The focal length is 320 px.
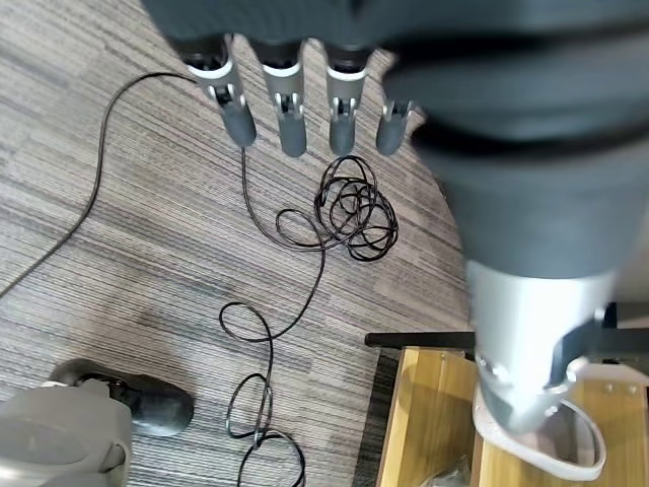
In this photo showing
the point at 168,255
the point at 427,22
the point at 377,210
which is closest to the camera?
the point at 427,22

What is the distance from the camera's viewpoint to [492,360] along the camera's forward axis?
0.363ft

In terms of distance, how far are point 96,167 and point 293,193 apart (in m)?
0.355

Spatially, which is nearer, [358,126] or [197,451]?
[197,451]

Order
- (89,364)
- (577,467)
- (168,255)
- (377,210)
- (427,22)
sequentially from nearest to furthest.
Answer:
(427,22) → (577,467) → (89,364) → (168,255) → (377,210)

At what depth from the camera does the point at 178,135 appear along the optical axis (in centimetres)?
61.4

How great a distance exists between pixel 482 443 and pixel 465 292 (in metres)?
0.530

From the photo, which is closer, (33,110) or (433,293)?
(33,110)

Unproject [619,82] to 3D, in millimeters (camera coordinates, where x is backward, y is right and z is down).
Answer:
(-58, 54, -33)

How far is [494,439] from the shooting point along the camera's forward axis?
39.8 centimetres

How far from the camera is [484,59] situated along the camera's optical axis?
0.063m

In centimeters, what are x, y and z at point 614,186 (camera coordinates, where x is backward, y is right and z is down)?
(-7.0, 6.3, -1.7)

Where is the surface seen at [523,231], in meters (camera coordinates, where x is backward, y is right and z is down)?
(-0.072, 0.044, -0.007)

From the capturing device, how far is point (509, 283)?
0.277 feet

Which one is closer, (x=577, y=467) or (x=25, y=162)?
(x=577, y=467)

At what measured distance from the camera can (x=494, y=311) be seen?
0.095m

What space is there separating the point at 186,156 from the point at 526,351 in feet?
2.152

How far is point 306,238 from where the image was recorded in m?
0.696

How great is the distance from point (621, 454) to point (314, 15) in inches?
25.59

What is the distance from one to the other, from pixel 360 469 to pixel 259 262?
48.1 centimetres

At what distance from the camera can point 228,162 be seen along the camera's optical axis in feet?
2.119

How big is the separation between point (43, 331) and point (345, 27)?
0.619 m

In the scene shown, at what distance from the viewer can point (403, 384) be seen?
2.038ft
